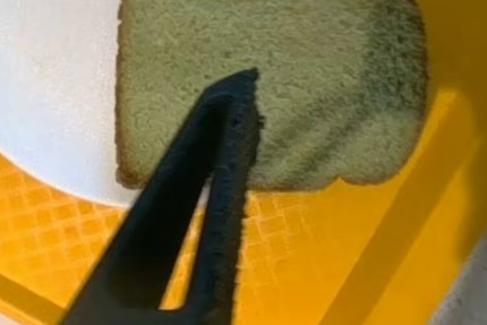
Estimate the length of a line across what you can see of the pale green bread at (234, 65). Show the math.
Physical size ≈ 13.1 cm
Opposite edges: (117, 62), (426, 70)
Size in the image = √((426 - 117)² + (70 - 62)²) = 309 px
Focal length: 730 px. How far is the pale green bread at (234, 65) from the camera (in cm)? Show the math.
Distance from the camera = focal length × physical size / size in the image = 730 × 13.1 / 309 = 30.9 cm
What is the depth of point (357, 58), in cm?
30.0
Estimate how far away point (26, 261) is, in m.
0.352
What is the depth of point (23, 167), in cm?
32.8
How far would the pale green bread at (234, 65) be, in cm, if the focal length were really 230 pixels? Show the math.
Distance from the camera = focal length × physical size / size in the image = 230 × 13.1 / 309 = 9.8 cm
